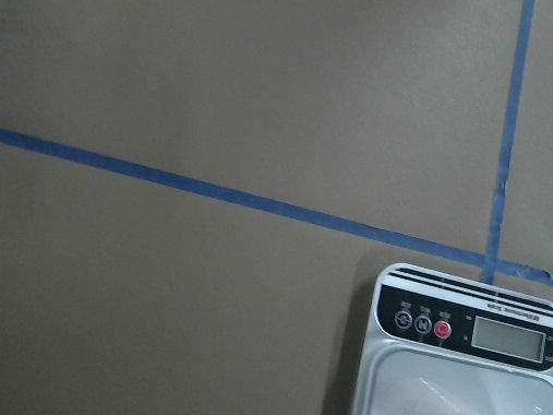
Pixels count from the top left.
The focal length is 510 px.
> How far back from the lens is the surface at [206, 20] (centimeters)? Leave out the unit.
38.8
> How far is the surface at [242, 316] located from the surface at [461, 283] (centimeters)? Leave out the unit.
16.3
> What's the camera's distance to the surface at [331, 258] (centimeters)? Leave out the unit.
37.7
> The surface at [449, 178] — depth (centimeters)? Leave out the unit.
39.8
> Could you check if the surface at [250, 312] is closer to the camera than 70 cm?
Yes.
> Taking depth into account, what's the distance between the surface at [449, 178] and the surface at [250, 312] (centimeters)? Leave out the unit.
18.5
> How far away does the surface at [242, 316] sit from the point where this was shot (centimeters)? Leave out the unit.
36.2
